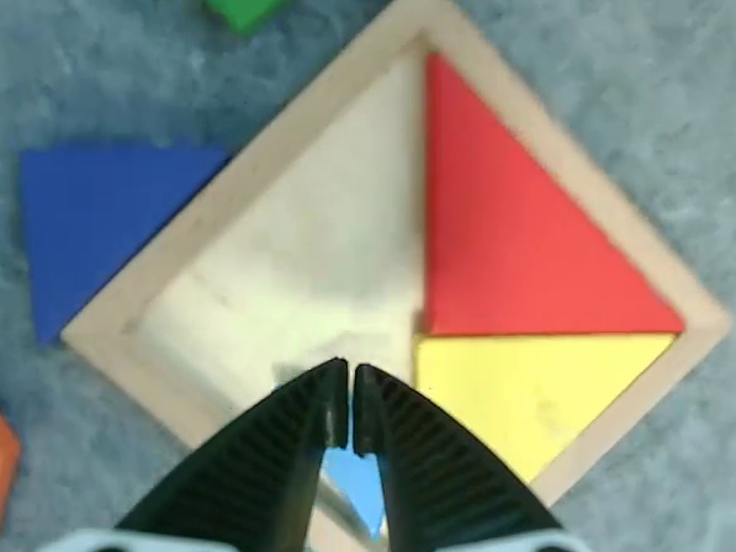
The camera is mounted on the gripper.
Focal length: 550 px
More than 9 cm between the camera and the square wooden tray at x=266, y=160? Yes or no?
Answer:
Yes.
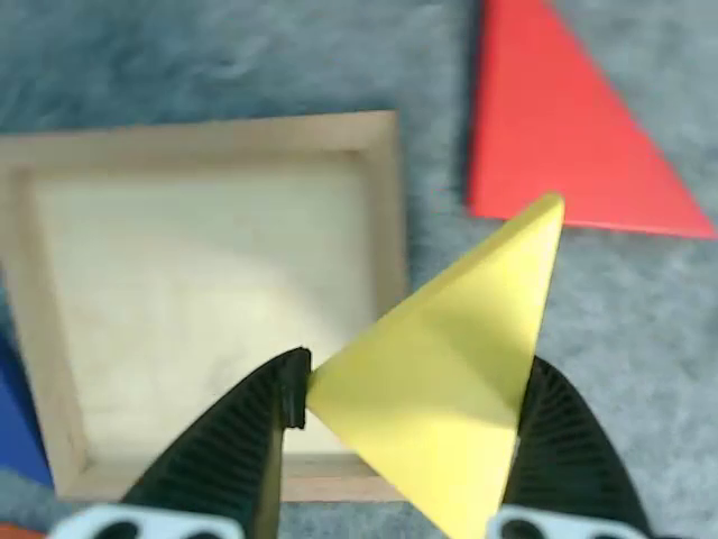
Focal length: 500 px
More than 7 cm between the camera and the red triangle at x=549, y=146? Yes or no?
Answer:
Yes.
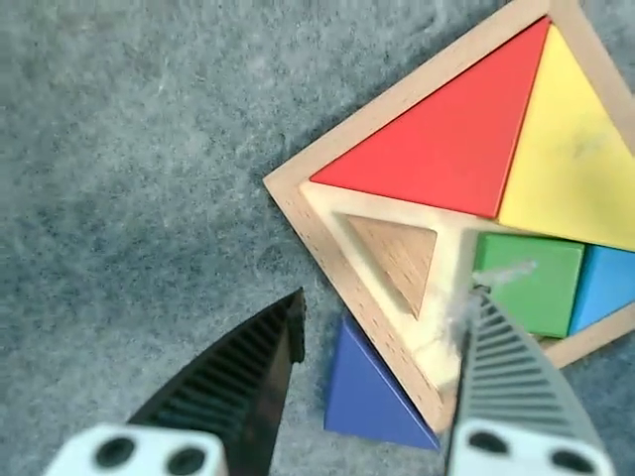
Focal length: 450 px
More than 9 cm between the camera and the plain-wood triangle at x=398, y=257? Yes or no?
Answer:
Yes.
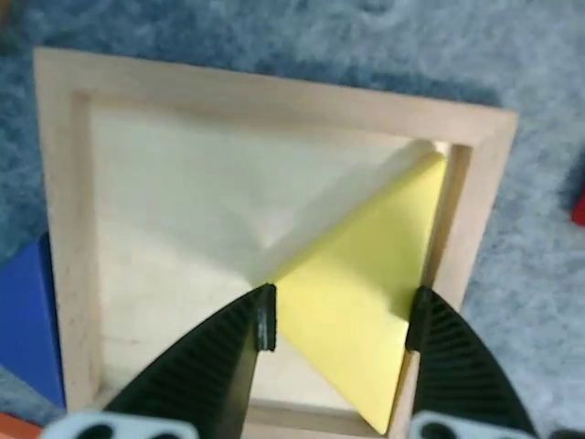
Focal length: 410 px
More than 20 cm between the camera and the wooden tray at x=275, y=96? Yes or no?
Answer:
No.
